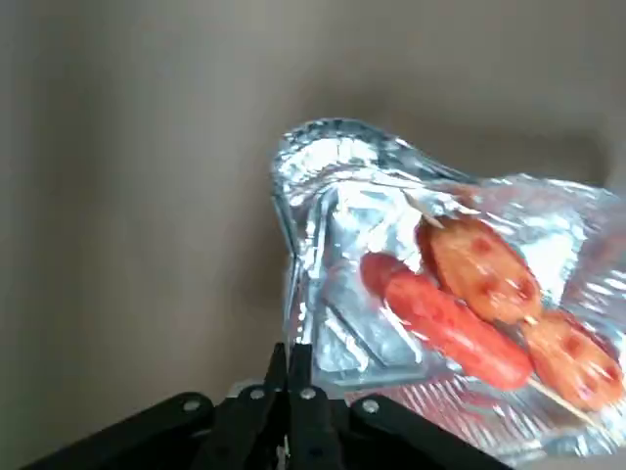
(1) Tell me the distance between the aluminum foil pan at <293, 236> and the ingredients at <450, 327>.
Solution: 3.3 in.
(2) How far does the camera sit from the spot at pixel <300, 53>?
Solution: 7.5 in.
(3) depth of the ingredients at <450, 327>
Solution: 6.9 in.
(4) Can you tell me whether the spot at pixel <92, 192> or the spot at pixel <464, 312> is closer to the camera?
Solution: The spot at pixel <464, 312>.
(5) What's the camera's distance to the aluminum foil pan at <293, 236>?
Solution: 6.5 in.
